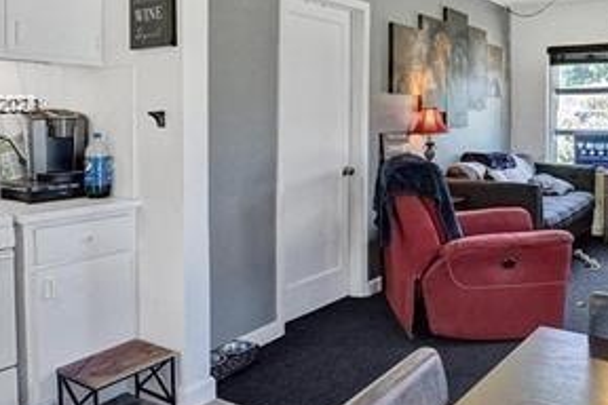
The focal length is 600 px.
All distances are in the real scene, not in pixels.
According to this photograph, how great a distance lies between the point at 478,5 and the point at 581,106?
161cm

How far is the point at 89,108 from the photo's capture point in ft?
10.4

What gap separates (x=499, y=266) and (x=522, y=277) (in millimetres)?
154

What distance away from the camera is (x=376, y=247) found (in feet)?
14.4

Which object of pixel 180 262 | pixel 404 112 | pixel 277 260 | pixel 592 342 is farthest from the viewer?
pixel 404 112

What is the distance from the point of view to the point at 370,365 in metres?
3.24

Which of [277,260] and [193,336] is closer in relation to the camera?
[193,336]

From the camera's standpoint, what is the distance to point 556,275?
128 inches

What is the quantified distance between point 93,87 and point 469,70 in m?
3.42

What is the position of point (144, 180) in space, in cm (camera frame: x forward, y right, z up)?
(295, -70, 12)

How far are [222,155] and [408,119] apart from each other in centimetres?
187

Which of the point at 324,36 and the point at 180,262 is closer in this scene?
the point at 180,262

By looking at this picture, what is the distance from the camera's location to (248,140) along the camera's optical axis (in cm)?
335

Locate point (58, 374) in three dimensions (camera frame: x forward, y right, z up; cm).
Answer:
(279, -95, -66)

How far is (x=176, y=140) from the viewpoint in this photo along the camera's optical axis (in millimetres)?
2767

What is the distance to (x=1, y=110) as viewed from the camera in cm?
317

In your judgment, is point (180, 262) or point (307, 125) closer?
point (180, 262)

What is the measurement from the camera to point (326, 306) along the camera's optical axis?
163 inches

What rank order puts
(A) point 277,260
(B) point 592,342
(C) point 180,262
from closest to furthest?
(B) point 592,342 < (C) point 180,262 < (A) point 277,260

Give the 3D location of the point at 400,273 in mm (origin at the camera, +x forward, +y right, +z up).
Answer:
(3631, 593, -411)

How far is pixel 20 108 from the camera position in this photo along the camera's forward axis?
3.21m

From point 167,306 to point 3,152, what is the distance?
1.09 metres

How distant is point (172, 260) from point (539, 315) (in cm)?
198
